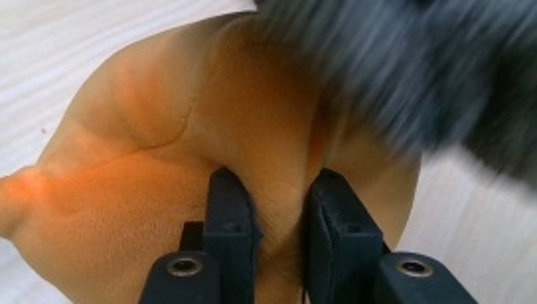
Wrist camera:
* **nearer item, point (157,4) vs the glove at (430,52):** the glove at (430,52)
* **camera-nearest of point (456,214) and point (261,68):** point (261,68)
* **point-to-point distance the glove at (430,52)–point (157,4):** 0.309 meters
